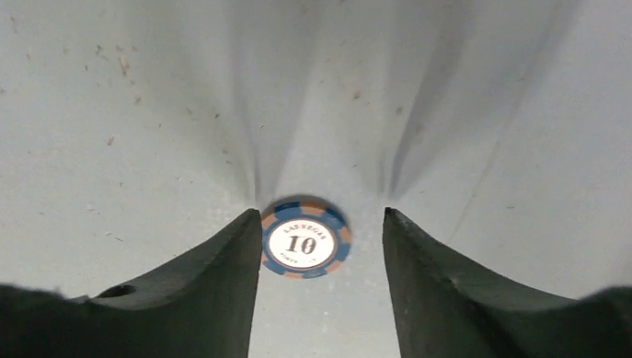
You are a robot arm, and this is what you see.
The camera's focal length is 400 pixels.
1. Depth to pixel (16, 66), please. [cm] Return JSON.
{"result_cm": 12.7}
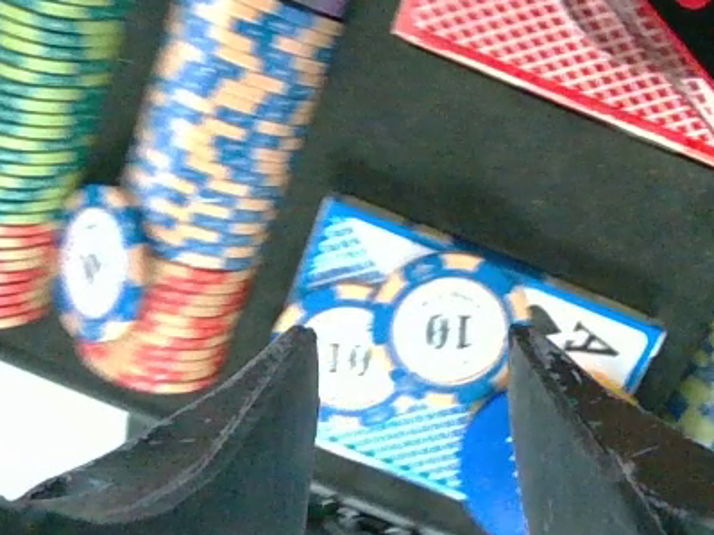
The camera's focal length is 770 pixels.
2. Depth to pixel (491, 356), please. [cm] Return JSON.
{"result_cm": 19.1}
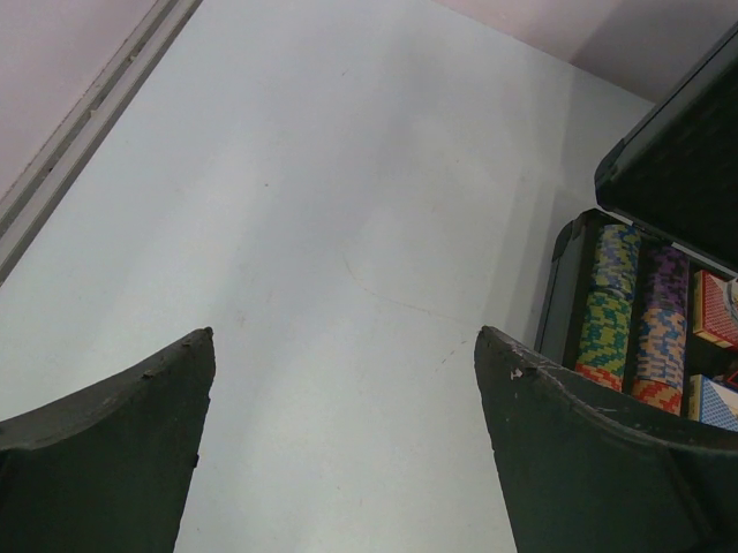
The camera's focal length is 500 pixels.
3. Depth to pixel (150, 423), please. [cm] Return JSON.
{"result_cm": 9.9}
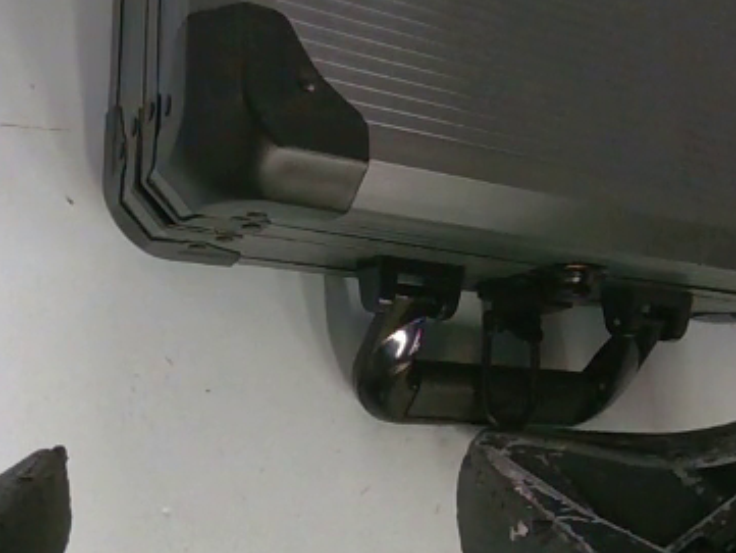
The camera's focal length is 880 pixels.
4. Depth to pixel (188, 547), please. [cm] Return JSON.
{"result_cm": 30.3}
